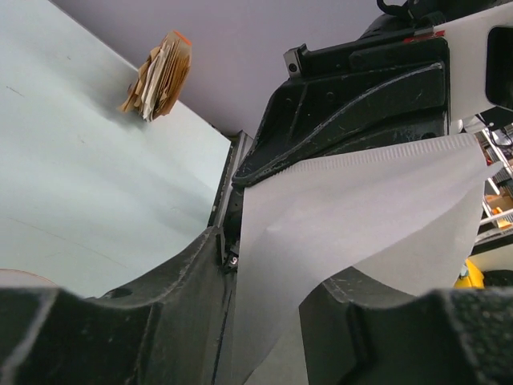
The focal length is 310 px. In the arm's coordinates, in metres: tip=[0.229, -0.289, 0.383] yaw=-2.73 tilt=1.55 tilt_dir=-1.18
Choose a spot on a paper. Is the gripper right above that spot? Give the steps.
Paper: at (434, 180)
Where the gripper would land: (51, 356)
Error right in the picture ≈ 0.035 m
Error up in the picture ≈ 0.004 m
Picture right, in the arm's axes = (cos(yaw), sin(yaw)) = (cos(-2.73), sin(-2.73)) = (-0.916, -0.400)
Picture up, in the arm's axes = (-sin(yaw), cos(yaw)) = (0.400, -0.916)
Move = error right × picture right + error up × picture up = 0.035 × (-0.916, -0.400) + 0.004 × (0.400, -0.916) = (-0.030, -0.018) m
Goal = tip + move = (0.229, -0.289) + (-0.030, -0.018) = (0.199, -0.307) m
Distance to move = √((-0.030)² + (-0.018)²) = 0.035 m
Lined up (within 0.02 m)? 0.035 ≥ 0.02, so no
